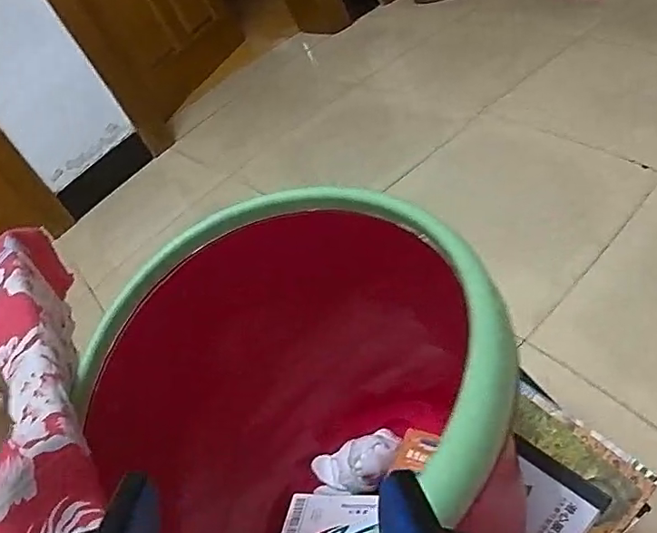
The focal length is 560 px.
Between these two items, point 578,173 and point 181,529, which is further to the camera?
point 578,173

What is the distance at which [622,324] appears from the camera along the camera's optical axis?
76.9 cm

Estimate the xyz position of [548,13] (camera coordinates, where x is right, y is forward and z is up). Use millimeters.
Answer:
(751, 1643, 870)

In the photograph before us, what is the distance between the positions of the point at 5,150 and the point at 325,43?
124.9 cm

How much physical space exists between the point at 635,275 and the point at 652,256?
0.054m

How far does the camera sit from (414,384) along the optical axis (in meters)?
0.411

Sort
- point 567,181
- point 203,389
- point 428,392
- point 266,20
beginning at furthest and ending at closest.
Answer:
point 266,20
point 567,181
point 428,392
point 203,389

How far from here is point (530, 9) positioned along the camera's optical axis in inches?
67.37

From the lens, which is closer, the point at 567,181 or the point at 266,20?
the point at 567,181

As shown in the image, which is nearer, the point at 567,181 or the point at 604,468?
the point at 604,468

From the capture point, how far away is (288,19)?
2.522 metres

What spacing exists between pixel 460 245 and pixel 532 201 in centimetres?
87.4

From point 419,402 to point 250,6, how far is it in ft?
9.889

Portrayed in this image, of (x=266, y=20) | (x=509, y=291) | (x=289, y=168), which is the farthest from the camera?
(x=266, y=20)

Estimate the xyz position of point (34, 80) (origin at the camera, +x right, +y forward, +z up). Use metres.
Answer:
(-0.905, 1.531, 0.626)

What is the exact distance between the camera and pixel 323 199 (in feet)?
0.994

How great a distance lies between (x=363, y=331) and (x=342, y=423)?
0.114 m

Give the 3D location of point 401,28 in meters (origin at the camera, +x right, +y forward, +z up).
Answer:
(0.283, 1.921, 0.883)

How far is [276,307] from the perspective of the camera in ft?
1.178

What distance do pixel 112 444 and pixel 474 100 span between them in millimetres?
1312

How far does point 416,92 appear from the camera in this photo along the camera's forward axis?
151.6cm

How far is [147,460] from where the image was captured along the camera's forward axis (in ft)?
1.066

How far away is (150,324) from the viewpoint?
334 millimetres
